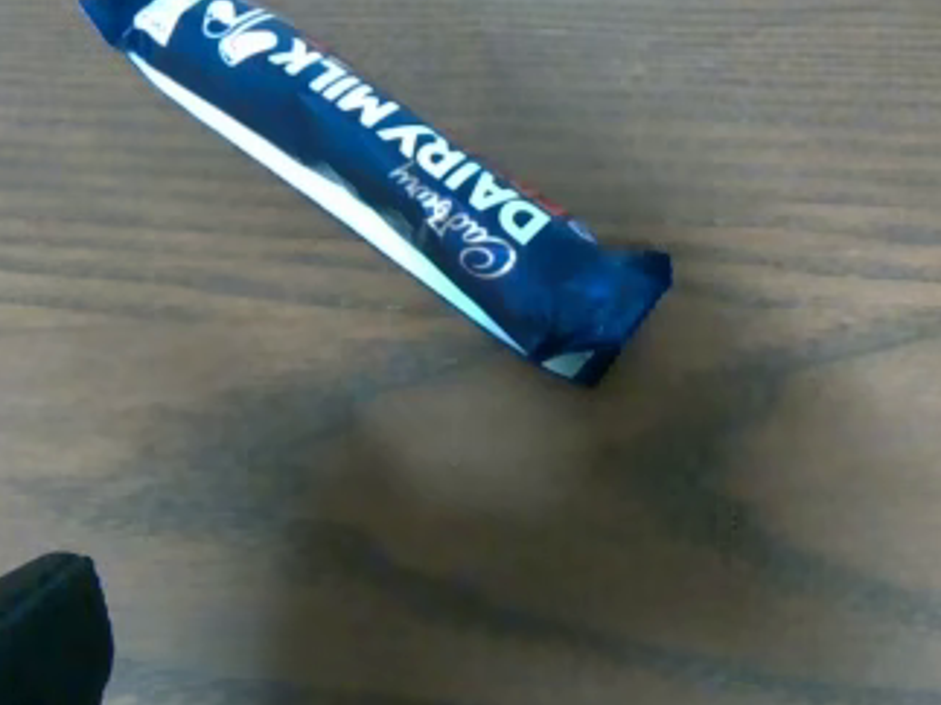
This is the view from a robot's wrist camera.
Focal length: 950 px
Work out how far the blue chocolate bar at (563, 292) is from the camera's viewpoint. Answer: 19 cm
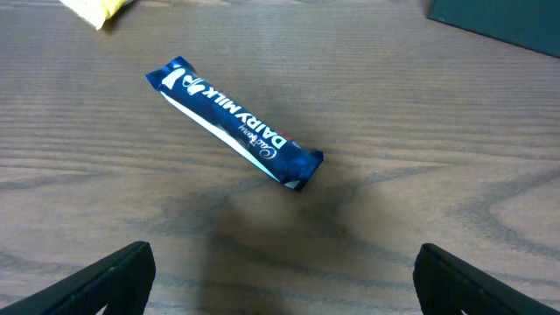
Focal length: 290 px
Work out how far the blue chocolate bar at (259, 143) is from the camera's viewpoint. Answer: 19 cm
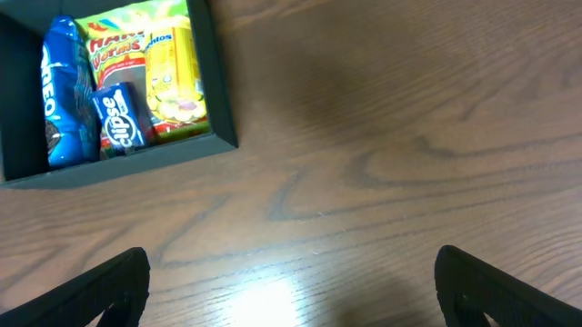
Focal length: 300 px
Work out how far the Oreo pack at (65, 74) is from the camera's viewpoint. Answer: 31 cm
